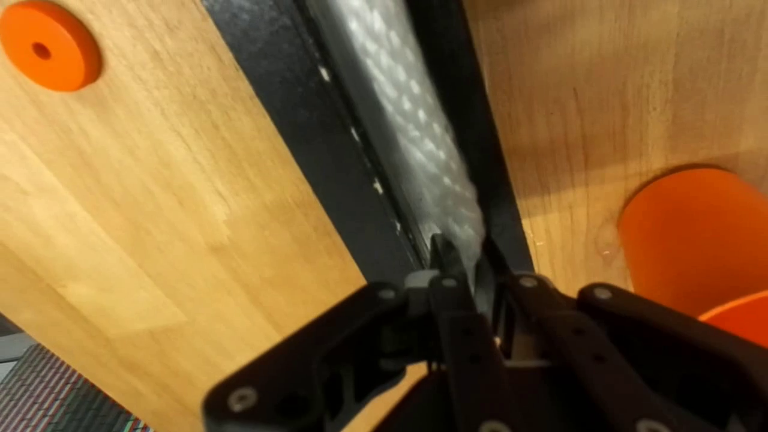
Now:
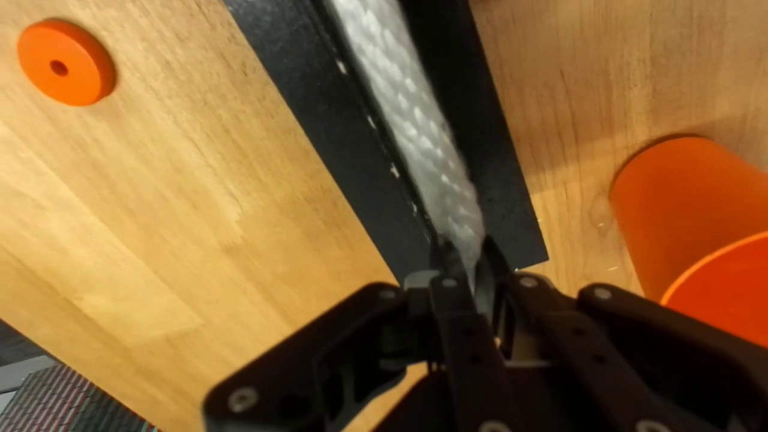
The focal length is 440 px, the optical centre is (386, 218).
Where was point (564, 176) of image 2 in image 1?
[571, 200]
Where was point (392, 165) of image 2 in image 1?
[375, 180]
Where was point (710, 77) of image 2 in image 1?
[737, 106]
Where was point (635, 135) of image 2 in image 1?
[650, 162]
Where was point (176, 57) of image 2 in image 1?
[164, 47]
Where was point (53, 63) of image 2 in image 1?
[35, 46]
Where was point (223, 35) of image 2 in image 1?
[214, 27]
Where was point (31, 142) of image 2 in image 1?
[15, 125]
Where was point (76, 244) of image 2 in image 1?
[60, 232]
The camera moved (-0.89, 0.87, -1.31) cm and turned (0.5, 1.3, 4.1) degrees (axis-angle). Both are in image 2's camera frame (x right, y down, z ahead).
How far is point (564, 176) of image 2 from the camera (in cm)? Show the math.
Same point in image 1: (571, 200)
Lens distortion: small
Corrected for the turn = (571, 200) rotated by (-0.5, -1.3, -4.1) degrees = (558, 191)
Shift in y = 191 - 176 = 15 px
Pixels from centre = 191 - 218 = -27 px
Depth = (focal length × move down - pixels from centre × move ahead) / shift = (440 × 0.87 - (-27) × (-1.31)) / 15 = (382.8 - 35.37) / 15 = 347.43 / 15 = 23.2 cm
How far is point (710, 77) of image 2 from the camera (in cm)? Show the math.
Same point in image 1: (737, 106)
Lens distortion: small
Corrected for the turn = (737, 106) rotated by (-0.5, -1.3, -4.1) degrees = (712, 88)
Shift in y = 88 - 77 = 11 px
Pixels from centre = 88 - 218 = -130 px
Depth = (focal length × move down - pixels from centre × move ahead) / shift = (440 × 0.87 - (-130) × (-1.31)) / 11 = (382.8 - 170.3) / 11 = 212.5 / 11 = 19.3 cm
